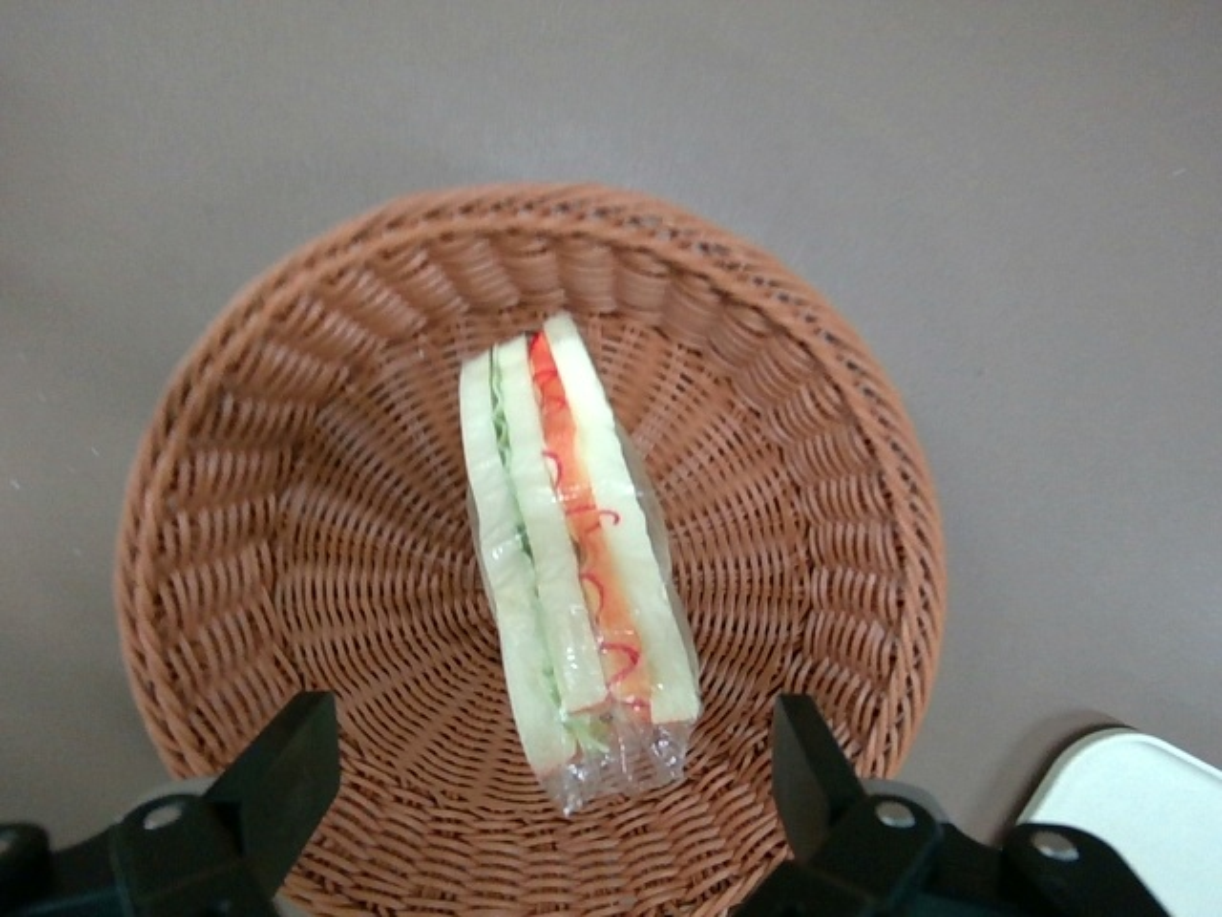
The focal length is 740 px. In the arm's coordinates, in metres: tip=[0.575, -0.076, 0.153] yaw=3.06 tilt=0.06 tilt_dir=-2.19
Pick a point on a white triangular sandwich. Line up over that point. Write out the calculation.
White triangular sandwich: at (569, 574)
Where the gripper would land: (565, 654)
Offset right in the image ~ 0.002 m
Offset up in the image ~ 0.017 m
Image right, in the arm's axes = (cos(yaw), sin(yaw)) = (cos(3.06), sin(3.06)) = (-0.997, 0.082)
Image up, in the arm's axes = (-sin(yaw), cos(yaw)) = (-0.082, -0.997)
Move = offset right * image right + offset up * image up = 0.002 * (-0.997, 0.082) + 0.017 * (-0.082, -0.997) = (-0.003, -0.017) m
Goal = tip + move = (0.575, -0.076) + (-0.003, -0.017) = (0.572, -0.093) m
Distance to move = sqrt((-0.003)**2 + (-0.017)**2) = 0.017 m
Lined up before moving (within 0.02 m)? 0.017 < 0.02, so yes
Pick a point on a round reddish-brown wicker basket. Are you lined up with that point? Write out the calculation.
Round reddish-brown wicker basket: at (249, 516)
Where the gripper would land: (565, 654)
Offset right in the image ~ -0.125 m
Offset up in the image ~ 0.021 m
Image right, in the arm's axes = (cos(yaw), sin(yaw)) = (cos(3.06), sin(3.06)) = (-0.997, 0.082)
Image up, in the arm's axes = (-sin(yaw), cos(yaw)) = (-0.082, -0.997)
Move = offset right * image right + offset up * image up = -0.125 * (-0.997, 0.082) + 0.021 * (-0.082, -0.997) = (0.123, -0.031) m
Goal = tip + move = (0.575, -0.076) + (0.123, -0.031) = (0.698, -0.107) m
Distance to move = sqrt(0.123**2 + (-0.031)**2) = 0.127 m
Lined up (within 0.02 m)? 0.127 >= 0.02, so no
